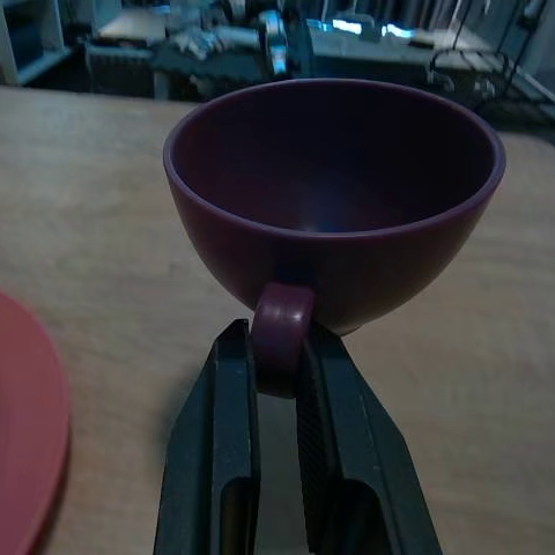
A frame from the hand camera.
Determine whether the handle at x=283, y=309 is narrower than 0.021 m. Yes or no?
yes
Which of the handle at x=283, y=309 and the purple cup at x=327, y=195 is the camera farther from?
the purple cup
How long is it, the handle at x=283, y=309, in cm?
approx. 2.3 cm
